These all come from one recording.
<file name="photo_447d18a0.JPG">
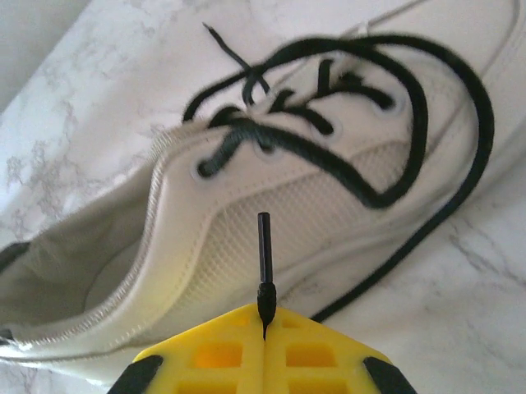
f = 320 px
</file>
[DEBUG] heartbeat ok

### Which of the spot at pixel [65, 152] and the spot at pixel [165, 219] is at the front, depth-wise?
The spot at pixel [165, 219].

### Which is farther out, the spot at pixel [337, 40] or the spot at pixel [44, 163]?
The spot at pixel [44, 163].

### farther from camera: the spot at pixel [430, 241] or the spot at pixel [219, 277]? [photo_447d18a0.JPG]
The spot at pixel [430, 241].

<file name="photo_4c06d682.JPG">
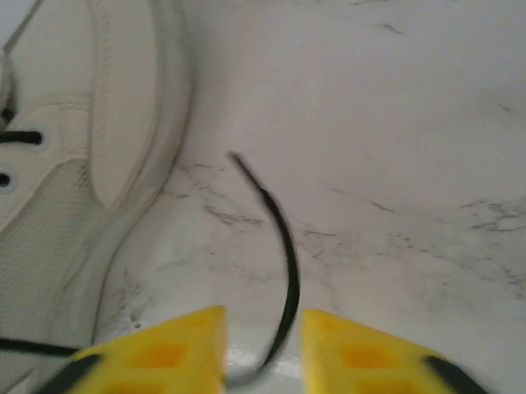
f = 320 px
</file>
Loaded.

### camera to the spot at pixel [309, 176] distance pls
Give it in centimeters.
13.7 centimeters.

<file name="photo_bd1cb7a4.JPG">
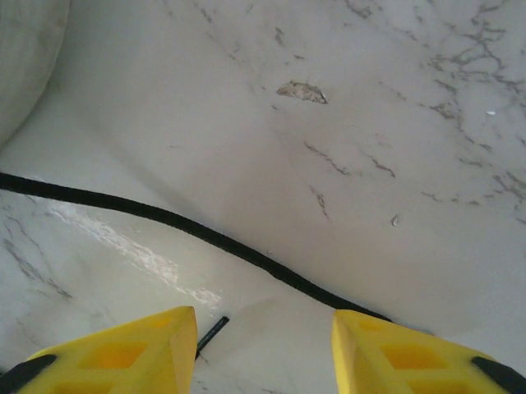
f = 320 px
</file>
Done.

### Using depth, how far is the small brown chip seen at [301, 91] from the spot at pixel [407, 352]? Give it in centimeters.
7.3 centimeters.

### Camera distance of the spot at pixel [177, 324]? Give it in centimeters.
7.8 centimeters.

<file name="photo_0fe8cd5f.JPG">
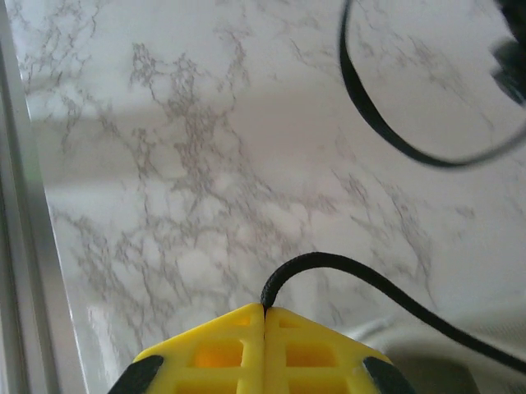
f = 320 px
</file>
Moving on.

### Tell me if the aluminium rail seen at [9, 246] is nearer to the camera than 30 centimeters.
Yes.

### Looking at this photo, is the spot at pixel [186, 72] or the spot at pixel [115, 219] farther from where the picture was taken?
The spot at pixel [186, 72].

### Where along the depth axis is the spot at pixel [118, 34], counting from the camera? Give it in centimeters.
33.8 centimeters.

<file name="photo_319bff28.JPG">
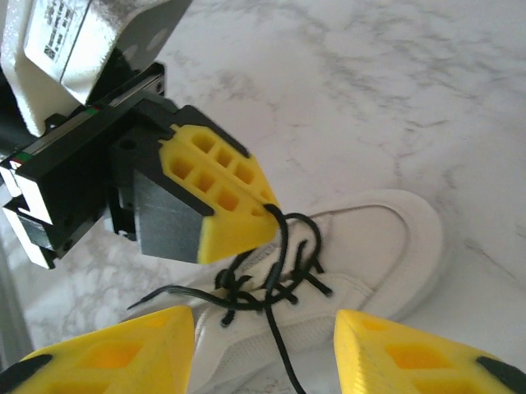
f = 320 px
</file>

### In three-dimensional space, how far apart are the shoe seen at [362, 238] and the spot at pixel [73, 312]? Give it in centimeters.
30.9 centimeters.

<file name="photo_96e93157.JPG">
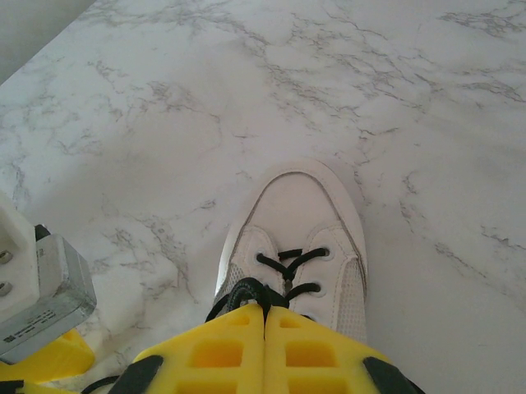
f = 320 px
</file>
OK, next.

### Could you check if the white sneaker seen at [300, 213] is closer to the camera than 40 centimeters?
Yes.

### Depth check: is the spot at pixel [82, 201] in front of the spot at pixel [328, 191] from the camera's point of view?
No.

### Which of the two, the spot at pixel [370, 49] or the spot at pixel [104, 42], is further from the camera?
The spot at pixel [104, 42].

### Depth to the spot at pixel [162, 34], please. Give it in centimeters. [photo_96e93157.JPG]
42.9 centimeters.

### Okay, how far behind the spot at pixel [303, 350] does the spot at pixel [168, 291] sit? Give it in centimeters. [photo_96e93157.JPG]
16.3 centimeters.

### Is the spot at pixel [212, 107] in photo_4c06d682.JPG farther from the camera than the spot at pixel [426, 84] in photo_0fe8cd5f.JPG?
No.

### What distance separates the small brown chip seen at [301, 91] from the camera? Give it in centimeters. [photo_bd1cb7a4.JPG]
9.4 centimeters.

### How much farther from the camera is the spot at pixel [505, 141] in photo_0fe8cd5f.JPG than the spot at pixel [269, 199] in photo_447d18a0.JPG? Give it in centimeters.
17.1 centimeters.

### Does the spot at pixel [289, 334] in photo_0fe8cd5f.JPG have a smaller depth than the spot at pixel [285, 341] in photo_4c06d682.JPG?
Yes.

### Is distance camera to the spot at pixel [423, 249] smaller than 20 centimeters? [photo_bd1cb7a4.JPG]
Yes.

